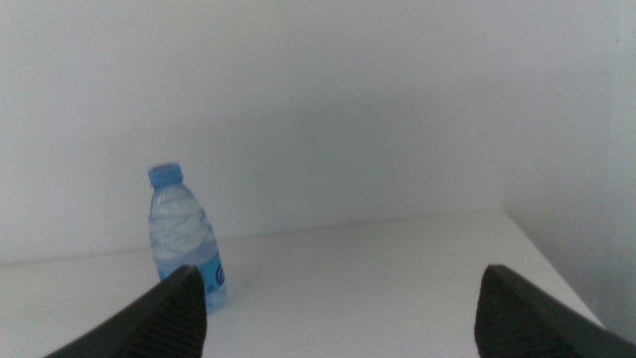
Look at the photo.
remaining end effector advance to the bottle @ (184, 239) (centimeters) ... 31.2
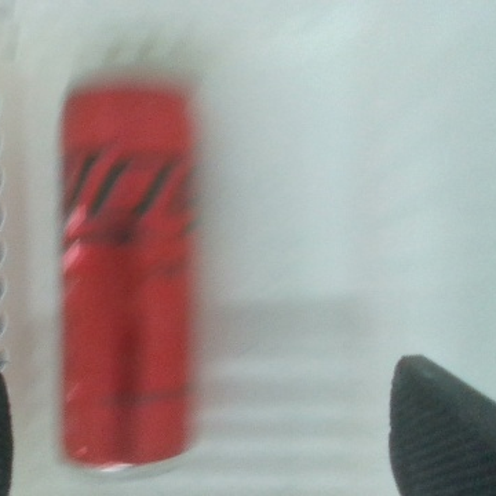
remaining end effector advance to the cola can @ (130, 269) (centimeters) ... 10.0
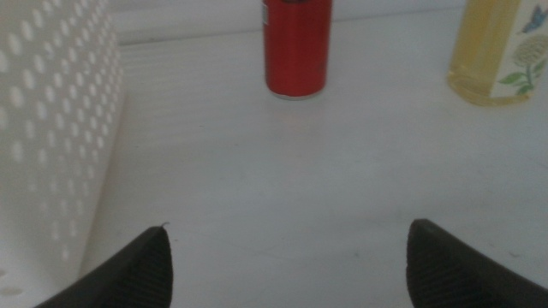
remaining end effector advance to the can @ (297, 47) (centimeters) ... 21.9
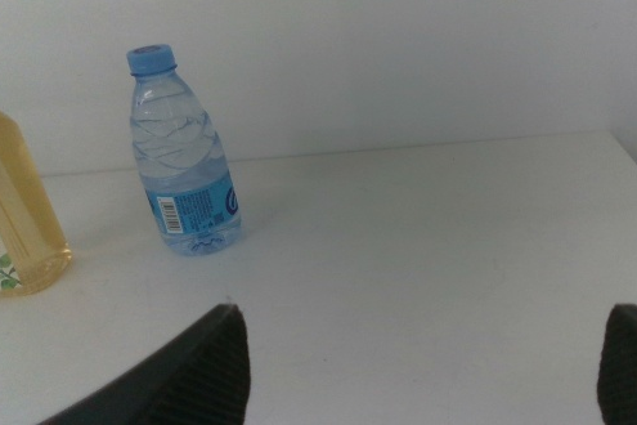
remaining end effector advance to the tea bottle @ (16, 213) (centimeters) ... 29.7
